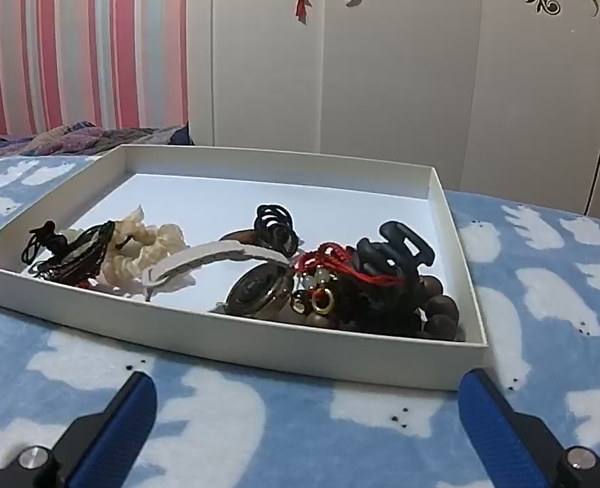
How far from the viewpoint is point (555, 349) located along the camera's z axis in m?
0.212

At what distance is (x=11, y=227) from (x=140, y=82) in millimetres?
1753

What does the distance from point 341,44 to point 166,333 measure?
975 mm

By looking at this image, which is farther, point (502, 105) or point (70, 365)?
point (502, 105)

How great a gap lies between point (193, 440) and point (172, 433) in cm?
1.1

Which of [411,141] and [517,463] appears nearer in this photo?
[517,463]

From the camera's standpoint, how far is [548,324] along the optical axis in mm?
233

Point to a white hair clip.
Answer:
[201, 257]

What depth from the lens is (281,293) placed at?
217 mm

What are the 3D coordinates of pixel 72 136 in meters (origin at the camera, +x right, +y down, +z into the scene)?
(-0.825, -0.393, 1.305)

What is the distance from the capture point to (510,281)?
0.903 ft

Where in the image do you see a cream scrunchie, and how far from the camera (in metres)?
[143, 246], 0.265 metres

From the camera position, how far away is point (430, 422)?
17.6cm

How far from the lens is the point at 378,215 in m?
0.357

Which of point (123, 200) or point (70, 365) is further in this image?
point (123, 200)

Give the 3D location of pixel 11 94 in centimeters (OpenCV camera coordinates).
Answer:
(-171.9, -90.2, 190.7)

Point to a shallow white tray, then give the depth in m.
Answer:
[237, 343], 0.195 m

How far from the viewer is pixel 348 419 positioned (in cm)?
17.8

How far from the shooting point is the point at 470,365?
18.0 cm

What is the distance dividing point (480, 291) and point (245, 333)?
0.169 m
